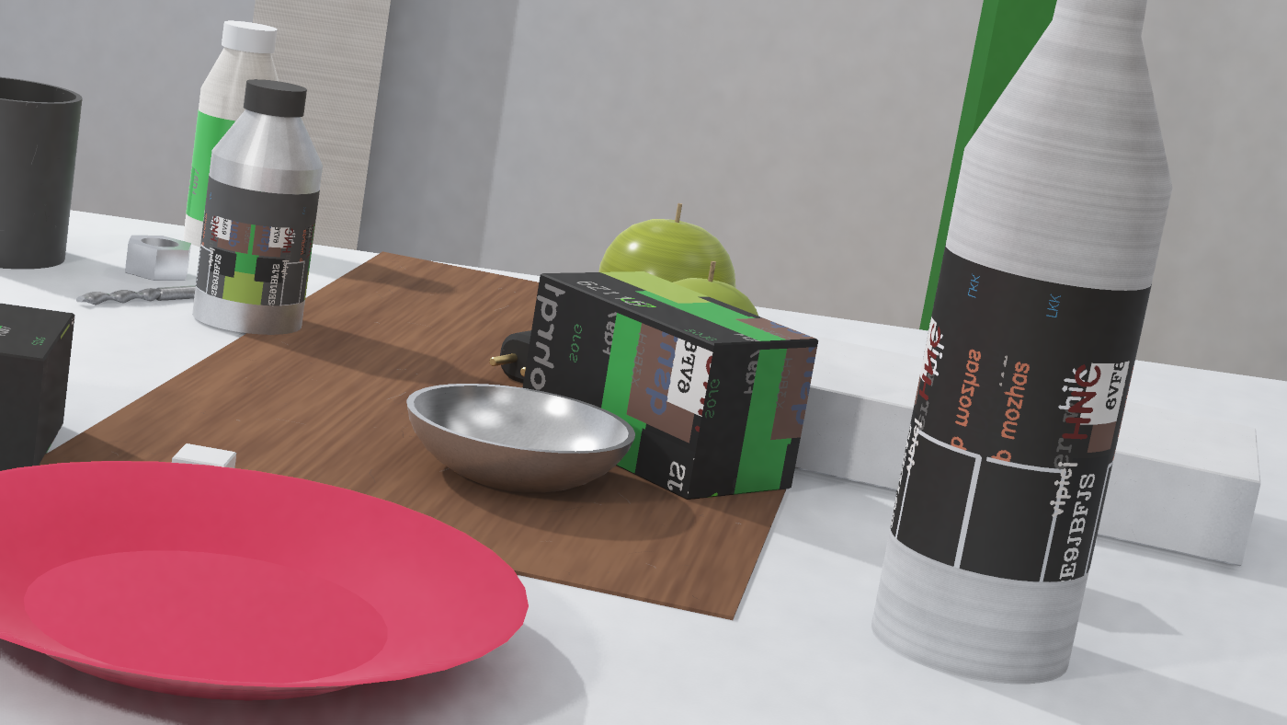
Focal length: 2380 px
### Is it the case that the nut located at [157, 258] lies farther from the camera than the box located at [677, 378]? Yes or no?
Yes

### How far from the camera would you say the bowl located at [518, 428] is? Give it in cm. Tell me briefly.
Somewhere near 105.2 cm.

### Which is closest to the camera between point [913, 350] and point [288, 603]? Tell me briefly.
Should be point [288, 603].

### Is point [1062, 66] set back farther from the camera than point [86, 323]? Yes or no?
No

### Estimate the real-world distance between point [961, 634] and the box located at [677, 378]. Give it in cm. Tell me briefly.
Approximately 21.0 cm.

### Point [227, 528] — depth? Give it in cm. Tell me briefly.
About 87.0 cm.

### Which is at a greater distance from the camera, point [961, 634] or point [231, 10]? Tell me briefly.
point [231, 10]

